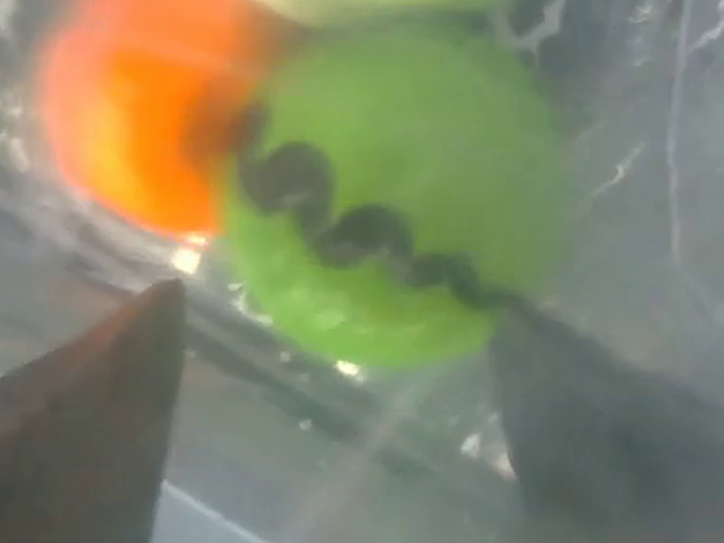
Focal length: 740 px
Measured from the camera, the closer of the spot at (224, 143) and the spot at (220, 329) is the spot at (224, 143).
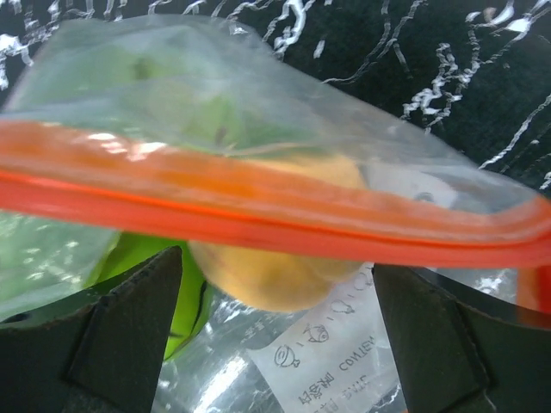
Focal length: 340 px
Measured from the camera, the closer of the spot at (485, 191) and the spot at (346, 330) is the spot at (485, 191).
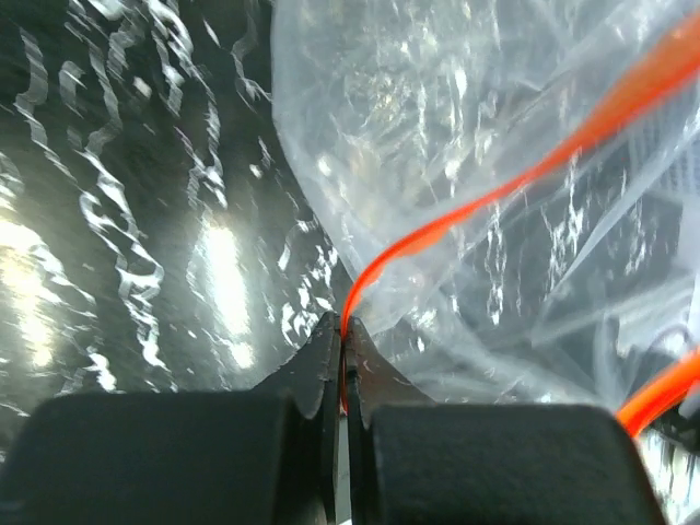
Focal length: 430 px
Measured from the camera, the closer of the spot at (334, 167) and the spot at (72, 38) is the spot at (72, 38).
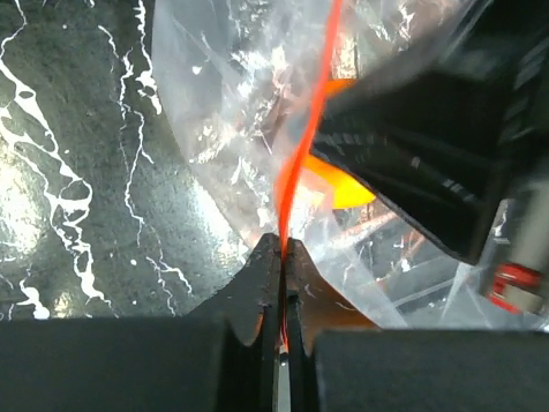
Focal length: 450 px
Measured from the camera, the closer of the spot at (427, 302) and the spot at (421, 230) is the spot at (421, 230).
